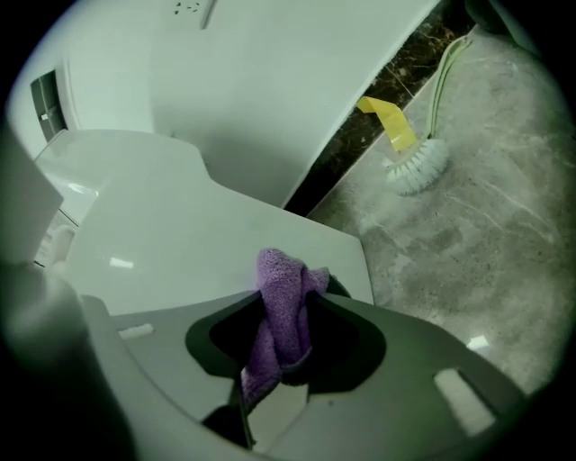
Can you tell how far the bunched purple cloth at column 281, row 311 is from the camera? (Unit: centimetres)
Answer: ~8.0 centimetres.
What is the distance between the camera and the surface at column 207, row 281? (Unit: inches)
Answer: ~4.0 inches.
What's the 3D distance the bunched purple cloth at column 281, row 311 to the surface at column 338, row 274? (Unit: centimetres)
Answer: ~13.1 centimetres.
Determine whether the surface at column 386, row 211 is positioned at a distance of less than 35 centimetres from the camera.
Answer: Yes.
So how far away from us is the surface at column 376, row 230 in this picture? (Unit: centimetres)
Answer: ~23.0 centimetres.
